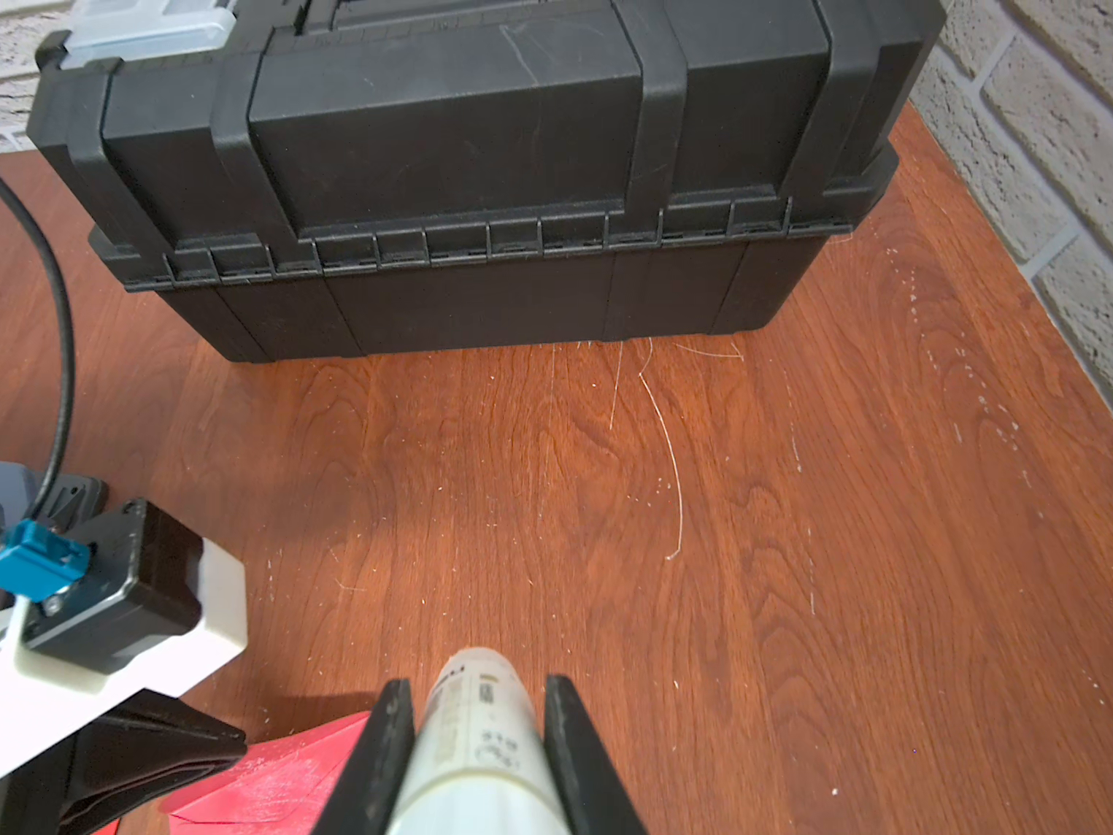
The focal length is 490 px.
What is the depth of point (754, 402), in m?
0.30
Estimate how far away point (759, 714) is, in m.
0.23
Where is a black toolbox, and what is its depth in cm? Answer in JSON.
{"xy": [408, 174], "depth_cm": 22.9}
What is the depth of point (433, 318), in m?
0.31
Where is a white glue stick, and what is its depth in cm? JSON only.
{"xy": [476, 816], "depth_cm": 5.2}
